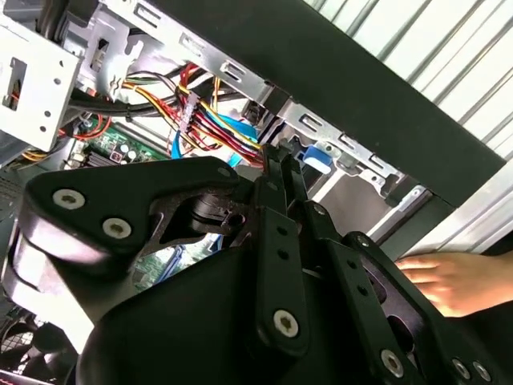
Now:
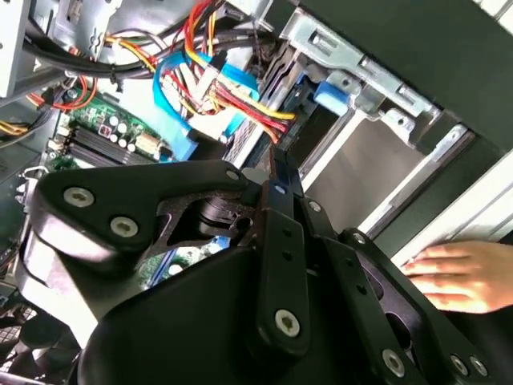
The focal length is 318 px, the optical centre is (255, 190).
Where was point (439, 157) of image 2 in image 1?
[405, 208]
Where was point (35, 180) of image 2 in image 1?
hidden
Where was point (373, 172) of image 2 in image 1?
[355, 207]
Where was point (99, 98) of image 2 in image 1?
[113, 127]
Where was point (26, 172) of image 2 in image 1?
hidden
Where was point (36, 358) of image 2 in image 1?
[47, 362]
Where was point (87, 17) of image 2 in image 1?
[108, 65]
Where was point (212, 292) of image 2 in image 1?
on the gripper
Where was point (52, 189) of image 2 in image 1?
on the gripper
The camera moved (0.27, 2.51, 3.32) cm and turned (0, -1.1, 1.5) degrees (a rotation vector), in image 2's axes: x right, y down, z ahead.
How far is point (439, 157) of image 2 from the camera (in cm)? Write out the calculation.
Match in image 1: (405, 208)
Lens distortion: small
With the camera's turn undone = (405, 208) rotated by (0, 1.1, -1.5) degrees = (413, 204)
Shift in y = 204 − 157 = 47 px
Pixels from centre = 204 − 190 = 14 px
Depth = (focal length × move down − pixels from centre × move ahead) / shift = (318 × 2.51 − 14 × 3.32) / 47 = (798.18 − 46.48) / 47 = 751.7 / 47 = 16.0 cm
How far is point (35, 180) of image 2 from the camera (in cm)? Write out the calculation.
Match in image 1: hidden, so can't triangulate
Depth by eye ≈ 31.1 cm
